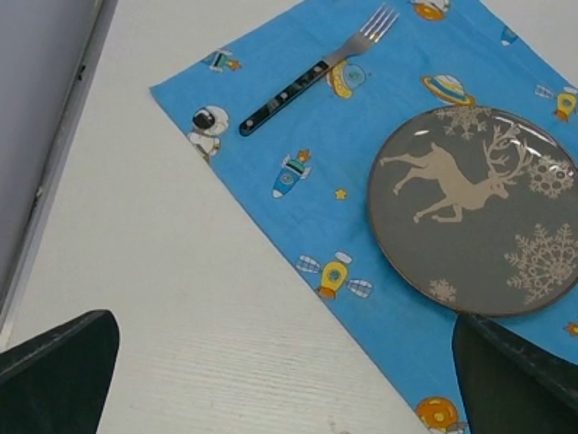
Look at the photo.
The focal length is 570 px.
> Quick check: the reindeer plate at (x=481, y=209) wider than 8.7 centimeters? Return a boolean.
true
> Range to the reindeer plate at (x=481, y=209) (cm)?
Looks like 52.6 centimeters.
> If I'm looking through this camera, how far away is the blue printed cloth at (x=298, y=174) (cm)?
About 53.3 centimeters.
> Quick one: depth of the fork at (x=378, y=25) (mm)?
Close to 603 millimeters.
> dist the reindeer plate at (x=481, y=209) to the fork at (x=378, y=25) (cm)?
It comes to 23.4 centimeters.
